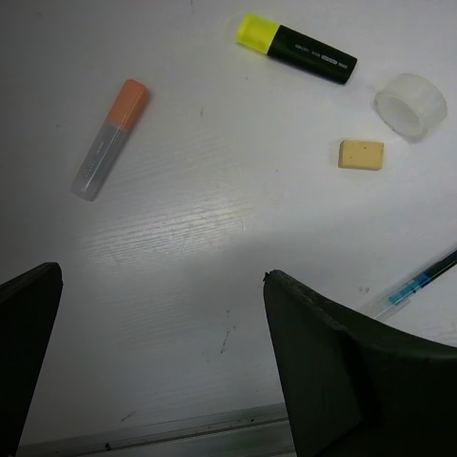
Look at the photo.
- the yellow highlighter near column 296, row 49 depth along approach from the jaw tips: 24.1 cm
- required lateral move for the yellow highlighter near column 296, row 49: right
